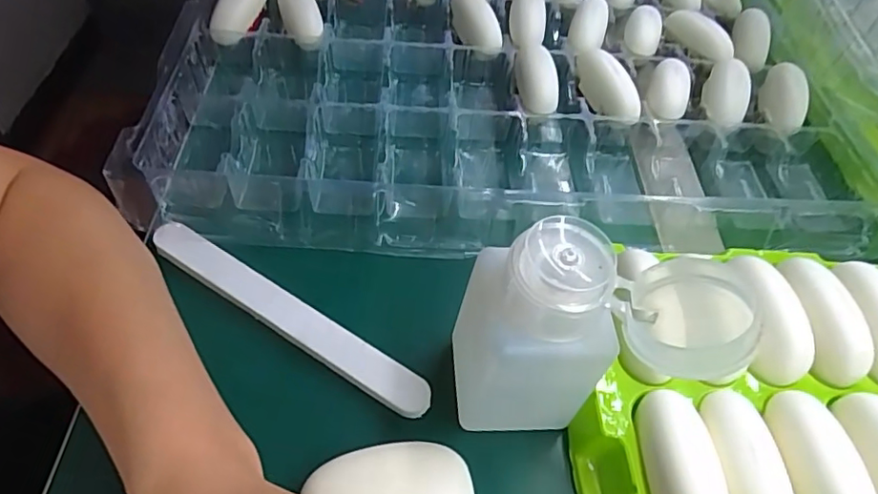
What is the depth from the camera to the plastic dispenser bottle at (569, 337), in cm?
23.2
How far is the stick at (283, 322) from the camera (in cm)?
28.8
